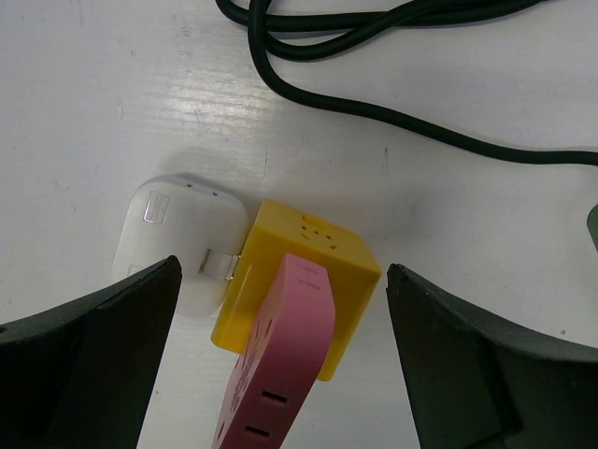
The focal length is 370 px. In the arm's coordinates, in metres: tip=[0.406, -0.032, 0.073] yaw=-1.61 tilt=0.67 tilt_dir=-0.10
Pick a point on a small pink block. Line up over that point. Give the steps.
Small pink block: pixel (273, 378)
Where the gripper would land: (283, 270)
Offset right in the picture ~ -0.003 m
Offset up in the picture ~ -0.011 m
Picture right, in the arm's axes = (cos(yaw), sin(yaw)) = (cos(-1.61), sin(-1.61)) = (-0.039, -0.999)
Picture up, in the arm's axes = (-sin(yaw), cos(yaw)) = (0.999, -0.039)
Move = offset right * picture right + offset up * picture up = -0.003 * (-0.039, -0.999) + (-0.011) * (0.999, -0.039) = (-0.011, 0.003) m
New position = tip + move = (0.406, -0.032) + (-0.011, 0.003) = (0.395, -0.029) m
Distance to move = sqrt((-0.011)**2 + 0.003**2) = 0.011 m
Lined up to begin with (within 0.02 m)? 0.011 < 0.02, so yes
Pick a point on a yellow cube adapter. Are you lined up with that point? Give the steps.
Yellow cube adapter: pixel (283, 229)
Where the gripper would land: (283, 270)
Offset right in the picture ~ 0.000 m
Offset up in the picture ~ 0.015 m
Picture right, in the arm's axes = (cos(yaw), sin(yaw)) = (cos(-1.61), sin(-1.61)) = (-0.039, -0.999)
Picture up, in the arm's axes = (-sin(yaw), cos(yaw)) = (0.999, -0.039)
Move = offset right * picture right + offset up * picture up = 0.000 * (-0.039, -0.999) + 0.015 * (0.999, -0.039) = (0.015, -0.001) m
New position = tip + move = (0.406, -0.032) + (0.015, -0.001) = (0.421, -0.033) m
Distance to move = sqrt(0.015**2 + (-0.001)**2) = 0.015 m
Lined up (within 0.02 m)? 0.015 < 0.02, so yes
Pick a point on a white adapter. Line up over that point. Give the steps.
White adapter: pixel (188, 220)
Where the gripper would land: (283, 270)
Offset right in the picture ~ -0.044 m
Offset up in the picture ~ 0.015 m
Picture right, in the arm's axes = (cos(yaw), sin(yaw)) = (cos(-1.61), sin(-1.61)) = (-0.039, -0.999)
Picture up, in the arm's axes = (-sin(yaw), cos(yaw)) = (0.999, -0.039)
Move = offset right * picture right + offset up * picture up = -0.044 * (-0.039, -0.999) + 0.015 * (0.999, -0.039) = (0.017, 0.043) m
New position = tip + move = (0.406, -0.032) + (0.017, 0.043) = (0.423, 0.011) m
Distance to move = sqrt(0.017**2 + 0.043**2) = 0.046 m
Lined up to begin with (within 0.02 m)? 0.046 >= 0.02, so no
